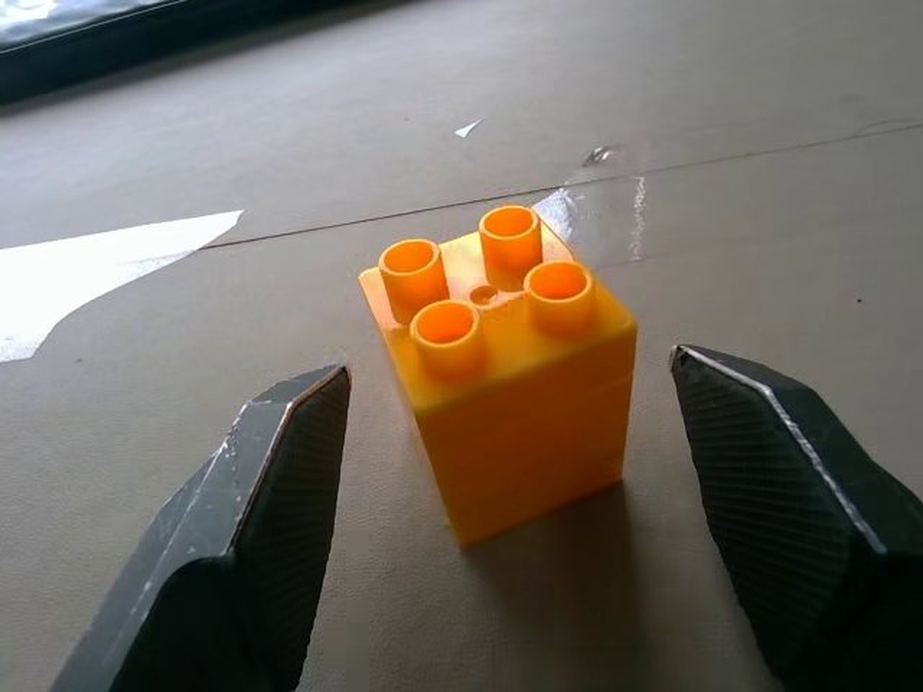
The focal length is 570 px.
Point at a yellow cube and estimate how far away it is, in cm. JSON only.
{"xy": [511, 346], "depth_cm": 8.1}
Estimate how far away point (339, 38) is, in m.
0.335
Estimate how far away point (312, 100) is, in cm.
28.0
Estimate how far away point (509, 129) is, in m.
0.218
